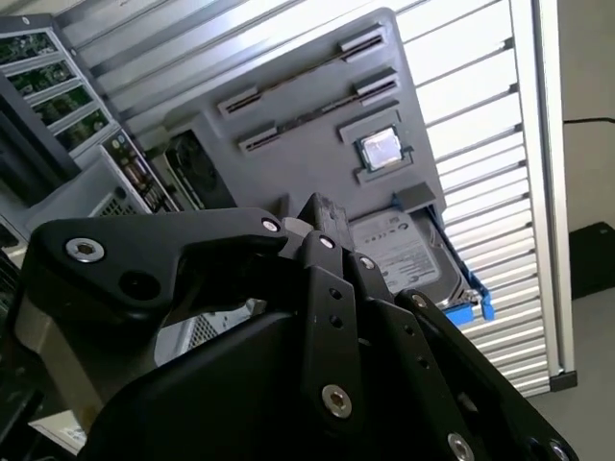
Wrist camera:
Would a gripper nudging the ribbed aluminium worktop at pixel column 480, row 107 straight to the image's vertical midline push it left or right?
1. right 2. left
-> 2.
If the ribbed aluminium worktop at pixel column 480, row 107 were pushed straight toward the ram at pixel column 312, row 115, which way would it move from the camera's view, left or right?
1. left 2. right
-> 1.
